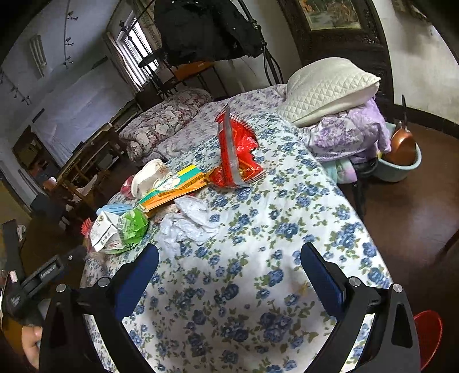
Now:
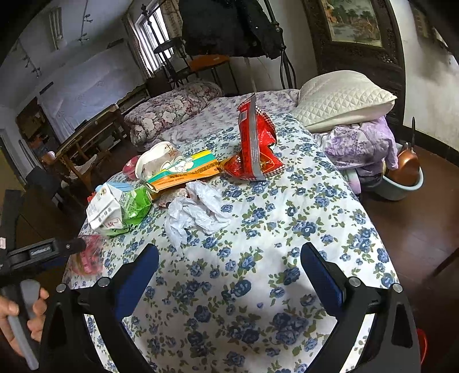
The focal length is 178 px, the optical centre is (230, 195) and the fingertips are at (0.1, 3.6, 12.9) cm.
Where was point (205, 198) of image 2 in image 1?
[190, 213]
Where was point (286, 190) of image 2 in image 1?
[268, 194]
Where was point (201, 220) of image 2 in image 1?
[191, 233]
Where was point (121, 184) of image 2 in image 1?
[120, 205]
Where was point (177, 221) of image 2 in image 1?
[169, 236]
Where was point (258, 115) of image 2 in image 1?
[235, 123]
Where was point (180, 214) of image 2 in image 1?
[171, 229]
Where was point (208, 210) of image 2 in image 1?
[195, 223]
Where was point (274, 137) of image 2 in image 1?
[256, 141]
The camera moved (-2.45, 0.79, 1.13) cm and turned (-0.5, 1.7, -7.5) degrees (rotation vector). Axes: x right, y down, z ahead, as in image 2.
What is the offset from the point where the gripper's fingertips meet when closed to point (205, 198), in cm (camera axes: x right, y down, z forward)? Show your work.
Match in image 1: (190, 213)
Lens distortion: too large to triangulate
Depth ≈ 16.8 cm
Right of the camera = (x − centre x) × depth / focal length = (205 − 230) × 16.8 / 178 = -2.4 cm
Down from the camera = (y − centre y) × depth / focal length = (198 − 195) × 16.8 / 178 = 0.3 cm
Offset = (right, down, depth) − fingertips = (-2.4, 0.3, 16.8) − (0.1, 3.6, 12.9) = (-2.5, -3.3, 3.9) cm
If I closed now, would that point be between the fingertips? no
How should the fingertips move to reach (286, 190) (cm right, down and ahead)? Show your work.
Match in image 1: (268, 194)
Lens distortion: small
With the camera's turn undone = (268, 194) rotated by (0.5, -1.7, 7.5) degrees = (262, 197)
Parallax in x = 262 − 286 = -24 px
Pixels from centre = 262 − 230 = 32 px
Depth = (focal length × move right − pixels from centre × move ahead) / parallax = (178 × (-2.45) − 32 × 1.13) / (-24) = (-436.1 − 36.16) / (-24) = -472.26 / (-24) = 19.7 cm
Right of the camera ≈ 6.5 cm
Down from the camera ≈ -0.6 cm
Offset = (right, down, depth) − fingertips = (6.5, -0.6, 19.7) − (0.1, 3.6, 12.9) = (6.4, -4.2, 6.8) cm
If I closed now, would that point be between the fingertips? no
